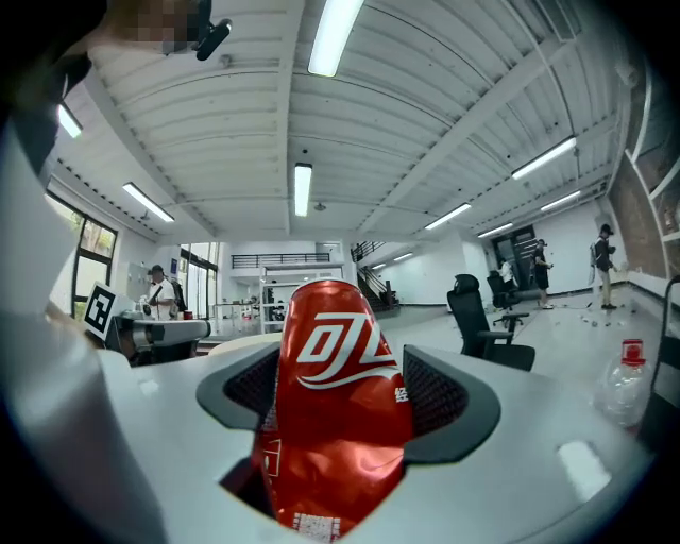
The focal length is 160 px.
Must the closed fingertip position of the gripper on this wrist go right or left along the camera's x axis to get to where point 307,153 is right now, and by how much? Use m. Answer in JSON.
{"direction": "left", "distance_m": 0.476}

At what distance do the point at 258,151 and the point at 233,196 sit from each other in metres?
1.155

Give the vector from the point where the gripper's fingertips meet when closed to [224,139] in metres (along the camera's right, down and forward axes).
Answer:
(-1.382, -1.532, 1.183)

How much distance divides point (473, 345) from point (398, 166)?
246.5 cm

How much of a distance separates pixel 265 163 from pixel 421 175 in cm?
224.3

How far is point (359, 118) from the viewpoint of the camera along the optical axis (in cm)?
136.5

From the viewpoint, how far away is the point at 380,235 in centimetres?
462.9

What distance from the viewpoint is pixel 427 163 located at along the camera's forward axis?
1891 mm

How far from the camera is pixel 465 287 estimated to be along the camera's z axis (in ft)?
3.733

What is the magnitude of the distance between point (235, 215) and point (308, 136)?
7.735 ft

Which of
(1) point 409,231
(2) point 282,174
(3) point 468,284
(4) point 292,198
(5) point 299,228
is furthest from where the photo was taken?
(1) point 409,231

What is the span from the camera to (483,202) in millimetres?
2973

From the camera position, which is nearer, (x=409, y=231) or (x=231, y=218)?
(x=231, y=218)

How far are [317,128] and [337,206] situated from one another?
1.793 metres

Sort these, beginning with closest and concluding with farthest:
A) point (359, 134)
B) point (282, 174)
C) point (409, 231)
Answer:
point (359, 134) < point (282, 174) < point (409, 231)

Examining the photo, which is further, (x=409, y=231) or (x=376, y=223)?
(x=409, y=231)

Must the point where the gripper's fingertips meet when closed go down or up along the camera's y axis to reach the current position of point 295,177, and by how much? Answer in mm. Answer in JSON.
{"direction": "up", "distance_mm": 1150}

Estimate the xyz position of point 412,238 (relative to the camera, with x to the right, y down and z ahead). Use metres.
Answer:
(2.207, -0.939, 4.922)

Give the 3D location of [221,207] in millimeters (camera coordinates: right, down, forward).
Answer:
(-2397, -1163, 2556)

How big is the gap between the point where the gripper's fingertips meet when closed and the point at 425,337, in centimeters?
373.0

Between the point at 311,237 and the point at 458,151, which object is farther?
the point at 311,237

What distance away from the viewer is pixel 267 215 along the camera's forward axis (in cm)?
313.6

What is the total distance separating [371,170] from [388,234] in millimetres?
2696

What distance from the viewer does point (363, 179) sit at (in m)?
2.423

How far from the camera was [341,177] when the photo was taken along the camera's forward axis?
235.0 cm

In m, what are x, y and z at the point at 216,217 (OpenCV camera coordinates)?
(-2.750, -1.074, 2.801)

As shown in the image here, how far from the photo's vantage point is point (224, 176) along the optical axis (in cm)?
185.2
